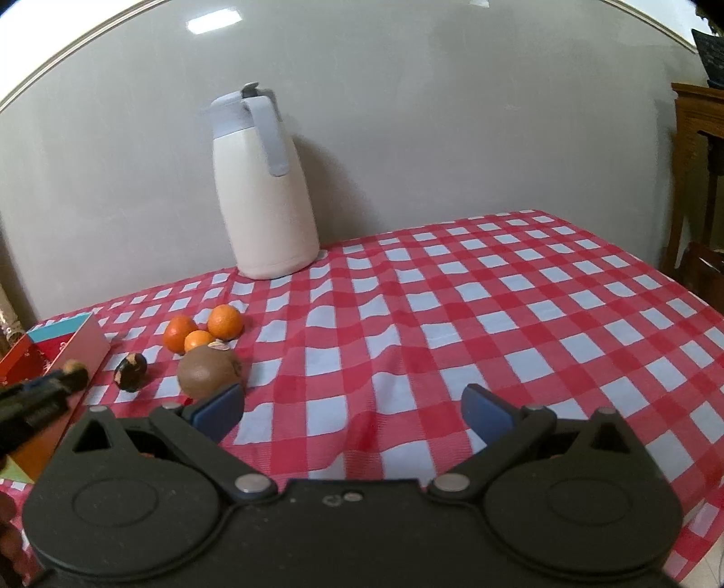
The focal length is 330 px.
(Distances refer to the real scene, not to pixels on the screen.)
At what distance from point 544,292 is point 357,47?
47.1 cm

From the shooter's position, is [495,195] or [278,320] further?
[495,195]

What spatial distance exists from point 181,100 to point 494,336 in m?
0.583

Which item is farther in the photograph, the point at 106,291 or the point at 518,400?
the point at 106,291

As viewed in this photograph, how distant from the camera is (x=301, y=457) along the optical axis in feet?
0.666

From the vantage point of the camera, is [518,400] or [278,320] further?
[278,320]

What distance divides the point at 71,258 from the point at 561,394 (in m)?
0.835

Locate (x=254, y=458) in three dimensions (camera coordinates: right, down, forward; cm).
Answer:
(-6.7, 10.3, 20.6)

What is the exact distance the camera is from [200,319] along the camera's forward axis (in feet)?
1.293

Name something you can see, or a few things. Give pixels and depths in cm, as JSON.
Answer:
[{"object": "oranges", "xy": [224, 321], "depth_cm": 33.1}, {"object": "kiwi", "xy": [208, 370], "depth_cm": 24.6}, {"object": "jug", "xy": [267, 203], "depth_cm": 41.5}, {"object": "soft checked cloth", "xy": [452, 289], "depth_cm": 35.8}]

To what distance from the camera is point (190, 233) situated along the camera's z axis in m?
0.551

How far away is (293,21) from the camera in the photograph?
0.399 m

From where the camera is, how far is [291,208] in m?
0.433

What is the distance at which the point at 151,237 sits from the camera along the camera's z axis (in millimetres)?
542

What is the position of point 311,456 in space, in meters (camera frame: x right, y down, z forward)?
(-0.027, 0.098, 0.204)

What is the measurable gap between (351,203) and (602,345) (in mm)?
449

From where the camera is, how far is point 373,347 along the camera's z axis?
289 millimetres

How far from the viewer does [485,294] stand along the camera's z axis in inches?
13.24
